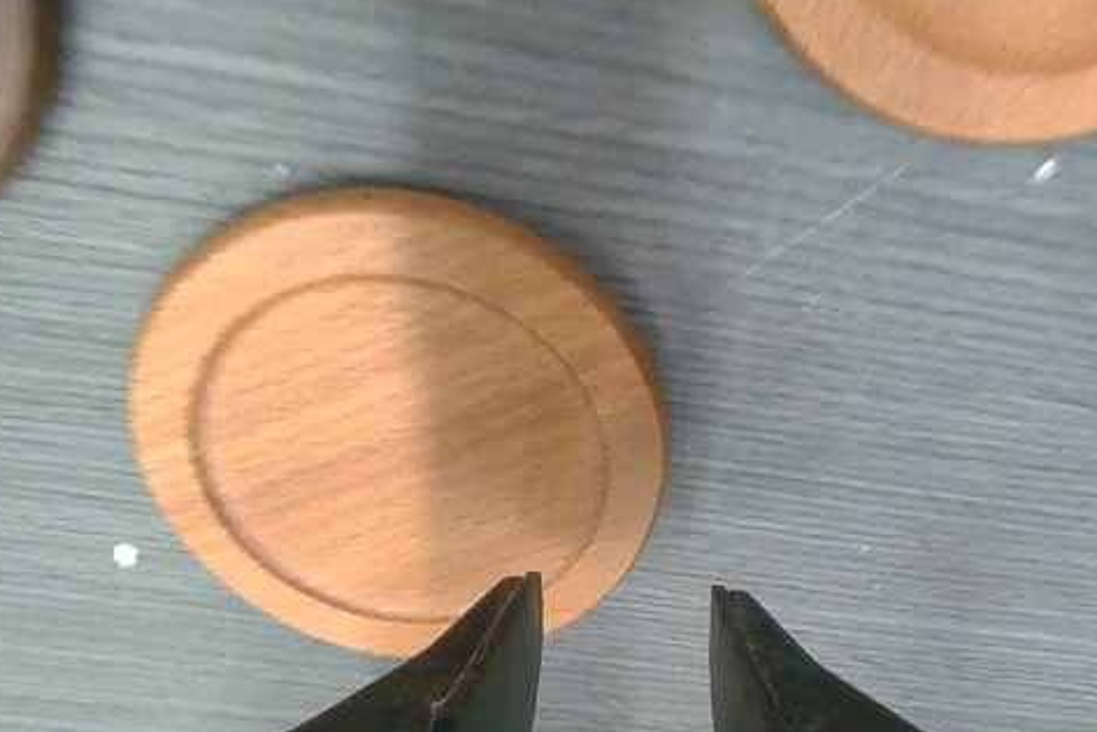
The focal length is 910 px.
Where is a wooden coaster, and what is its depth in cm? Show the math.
Location: (398, 410)
Endpoints: (140, 462), (651, 374)
Size in pixels = sqrt((651 - 140)**2 + (462 - 374)**2) = 519 px
Actual size ~ 8.7 cm
Distance from the camera = focal length * actual size / size in pixels = 910 * 8.7 / 519 = 15.3 cm
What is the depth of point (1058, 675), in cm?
19.5
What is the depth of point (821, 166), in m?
0.13
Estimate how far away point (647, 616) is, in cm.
18.3
